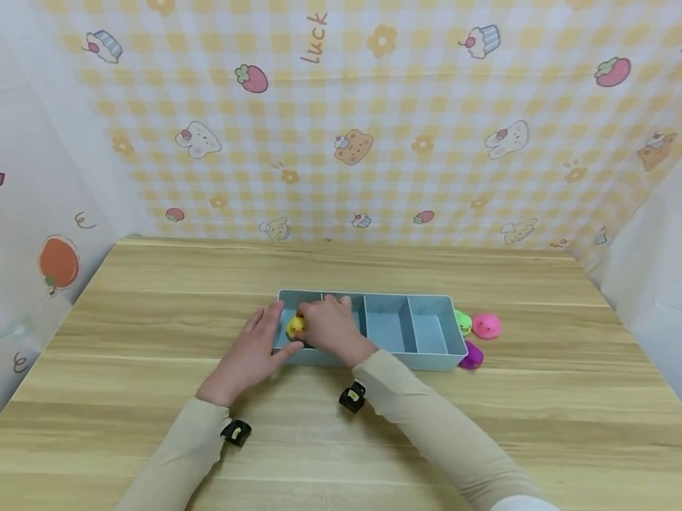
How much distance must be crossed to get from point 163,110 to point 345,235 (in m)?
0.417

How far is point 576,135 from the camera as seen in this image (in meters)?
0.565

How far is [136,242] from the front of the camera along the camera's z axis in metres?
0.682

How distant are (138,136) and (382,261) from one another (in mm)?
512

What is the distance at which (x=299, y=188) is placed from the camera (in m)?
0.615

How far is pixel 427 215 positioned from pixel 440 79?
26.9 centimetres

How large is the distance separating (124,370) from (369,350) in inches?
15.21

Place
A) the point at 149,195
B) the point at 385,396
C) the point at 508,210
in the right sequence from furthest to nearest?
the point at 508,210 > the point at 149,195 > the point at 385,396

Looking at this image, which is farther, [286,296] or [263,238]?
[263,238]

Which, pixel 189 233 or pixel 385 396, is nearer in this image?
pixel 385 396

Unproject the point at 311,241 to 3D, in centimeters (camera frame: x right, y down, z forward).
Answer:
(-6.5, -3.5, 72.4)

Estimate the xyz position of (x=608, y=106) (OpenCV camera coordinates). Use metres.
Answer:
(0.399, -0.249, 0.531)

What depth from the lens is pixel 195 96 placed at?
47.9 centimetres

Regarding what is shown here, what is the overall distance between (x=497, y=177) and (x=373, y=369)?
44.9cm

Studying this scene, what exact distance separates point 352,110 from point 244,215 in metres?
0.307

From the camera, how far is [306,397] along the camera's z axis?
1.604 ft

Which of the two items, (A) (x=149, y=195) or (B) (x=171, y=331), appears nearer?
(B) (x=171, y=331)

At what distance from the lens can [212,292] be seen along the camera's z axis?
58.7cm

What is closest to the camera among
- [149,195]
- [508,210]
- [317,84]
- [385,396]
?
[385,396]

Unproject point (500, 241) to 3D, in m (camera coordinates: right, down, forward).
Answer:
(0.342, -0.035, 0.745)

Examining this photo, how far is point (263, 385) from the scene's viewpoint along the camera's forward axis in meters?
0.487

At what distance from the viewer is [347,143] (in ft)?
1.809

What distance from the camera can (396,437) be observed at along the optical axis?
0.466 metres
